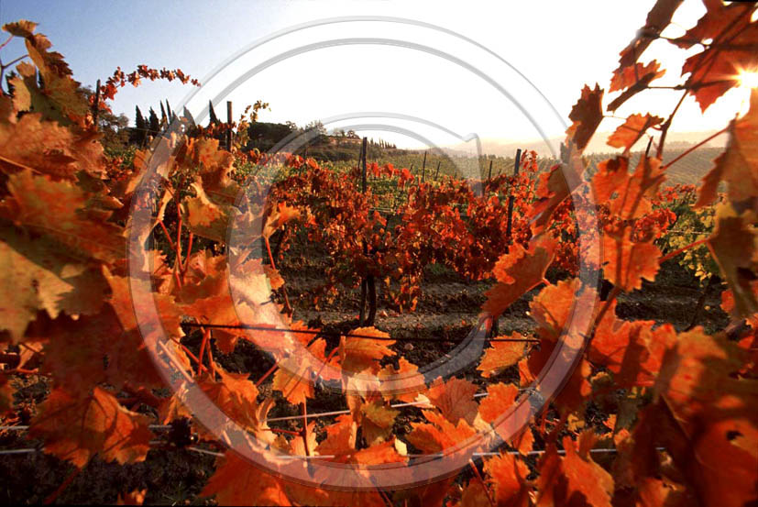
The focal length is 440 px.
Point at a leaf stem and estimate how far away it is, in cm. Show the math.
Pixel: (683, 249)
Endpoints: (659, 261), (708, 238)
Size in the image = √((708 − 659)² + (261 − 238)²) = 54 px
Actual size ≈ 6.7 cm
Distance = focal length × actual size / size in the image = 440 × 6.7 / 54 = 54.6 cm
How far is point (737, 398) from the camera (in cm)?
44.0
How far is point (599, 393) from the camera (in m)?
0.548
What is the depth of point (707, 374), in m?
0.449
